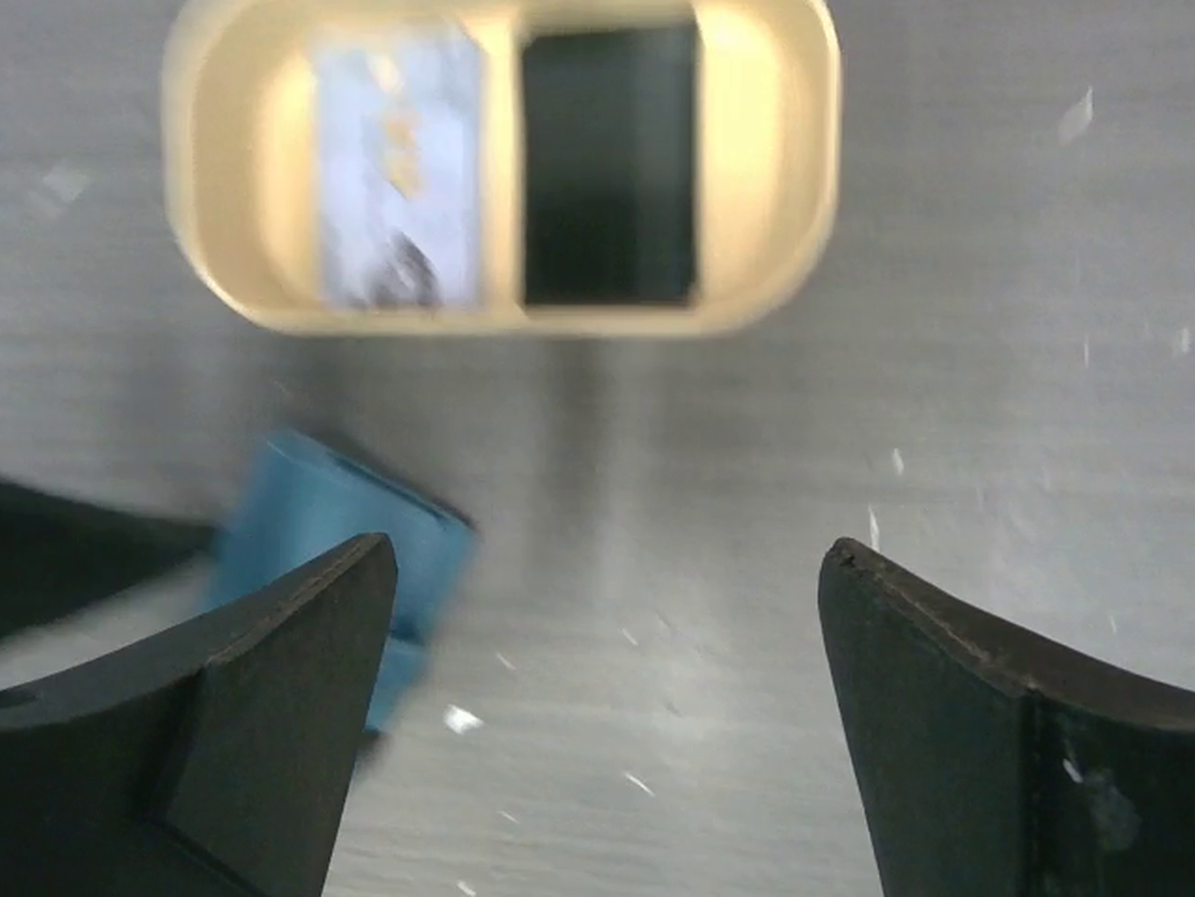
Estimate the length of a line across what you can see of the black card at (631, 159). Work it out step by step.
Real size ≈ 5.4 cm
Edges: (526, 160), (696, 159)
Size in the image = sqrt((696 - 526)^2 + (160 - 159)^2) = 170 px
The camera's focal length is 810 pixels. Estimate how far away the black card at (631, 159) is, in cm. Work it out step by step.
Distance from the camera = focal length * real size / size in the image = 810 * 5.4 / 170 = 25.7 cm
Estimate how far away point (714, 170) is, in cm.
24.9
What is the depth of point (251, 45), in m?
0.255
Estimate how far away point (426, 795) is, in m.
0.287
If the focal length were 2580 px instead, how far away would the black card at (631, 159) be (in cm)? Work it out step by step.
Distance from the camera = focal length * real size / size in the image = 2580 * 5.4 / 170 = 82.0 cm
